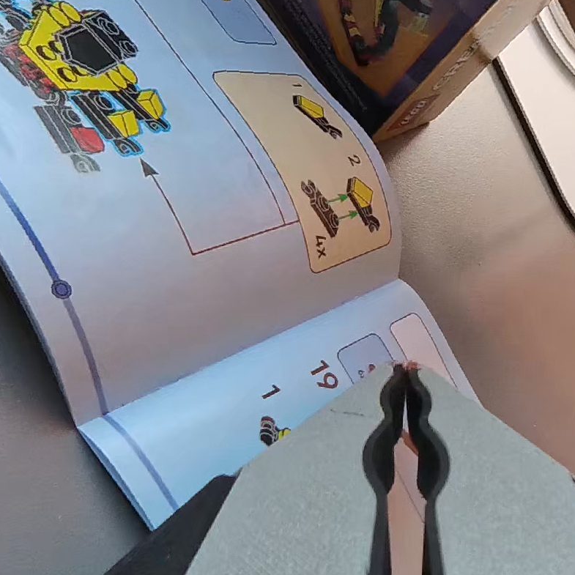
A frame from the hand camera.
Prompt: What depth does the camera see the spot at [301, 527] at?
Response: about 3.2 in

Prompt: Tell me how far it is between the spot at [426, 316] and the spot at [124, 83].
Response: about 3.8 in

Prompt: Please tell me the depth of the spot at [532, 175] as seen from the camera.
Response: about 9.9 in

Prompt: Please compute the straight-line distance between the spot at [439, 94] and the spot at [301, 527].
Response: about 6.2 in

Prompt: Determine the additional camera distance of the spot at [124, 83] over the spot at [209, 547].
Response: about 2.8 in

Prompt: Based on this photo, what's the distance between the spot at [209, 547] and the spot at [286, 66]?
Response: about 5.5 in

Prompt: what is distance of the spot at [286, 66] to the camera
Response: about 7.2 in

